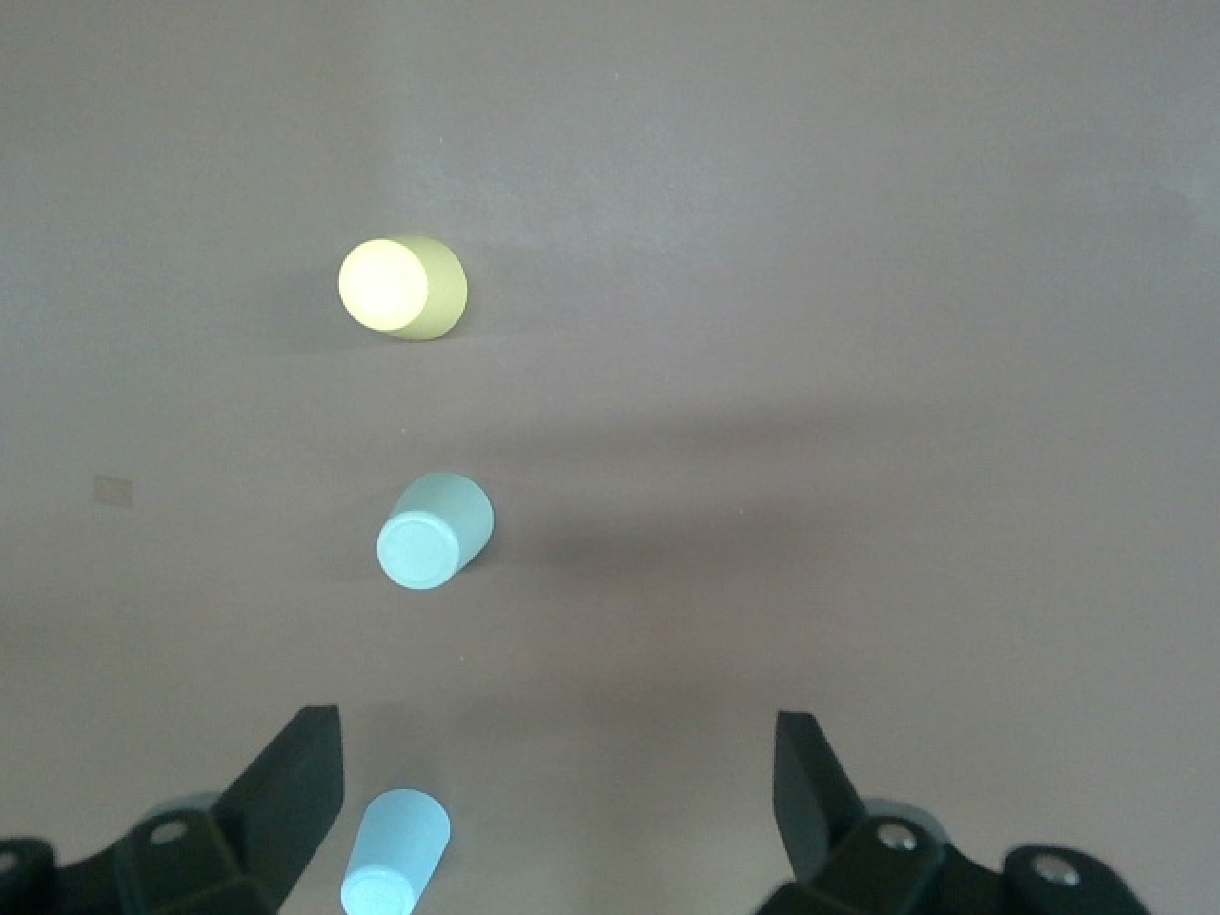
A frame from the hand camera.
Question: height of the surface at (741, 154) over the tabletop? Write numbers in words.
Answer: zero centimetres

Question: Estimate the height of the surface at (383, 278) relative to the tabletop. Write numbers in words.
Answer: eight centimetres

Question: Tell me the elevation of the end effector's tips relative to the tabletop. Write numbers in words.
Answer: forty-one centimetres

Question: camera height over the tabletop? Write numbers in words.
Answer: fifty-six centimetres

